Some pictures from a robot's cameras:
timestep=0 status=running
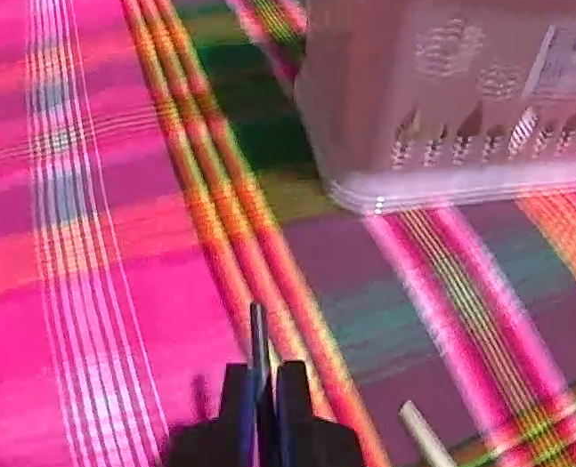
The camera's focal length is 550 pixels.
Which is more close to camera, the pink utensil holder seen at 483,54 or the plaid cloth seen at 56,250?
the pink utensil holder
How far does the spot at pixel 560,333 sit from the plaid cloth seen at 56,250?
roughly 204 millimeters
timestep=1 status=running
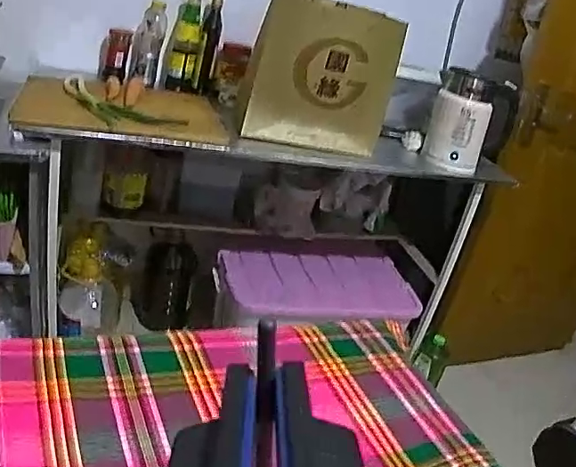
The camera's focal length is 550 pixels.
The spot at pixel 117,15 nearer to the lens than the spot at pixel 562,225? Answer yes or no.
yes
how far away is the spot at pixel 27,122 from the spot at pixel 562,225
roughly 1570 millimeters
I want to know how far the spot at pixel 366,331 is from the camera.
roughly 647 millimeters
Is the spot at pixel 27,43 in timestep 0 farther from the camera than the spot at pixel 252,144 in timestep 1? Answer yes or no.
no
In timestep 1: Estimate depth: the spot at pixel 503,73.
roughly 1706 millimeters
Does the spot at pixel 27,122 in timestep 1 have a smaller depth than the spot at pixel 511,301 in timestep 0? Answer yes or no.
no
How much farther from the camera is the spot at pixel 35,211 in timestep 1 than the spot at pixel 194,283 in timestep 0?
808 millimeters
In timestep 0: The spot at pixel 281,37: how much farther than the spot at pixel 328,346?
roughly 118 millimeters
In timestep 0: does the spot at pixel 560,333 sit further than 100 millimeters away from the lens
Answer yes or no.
yes
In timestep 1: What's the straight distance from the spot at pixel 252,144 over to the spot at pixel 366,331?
roughly 578 millimeters
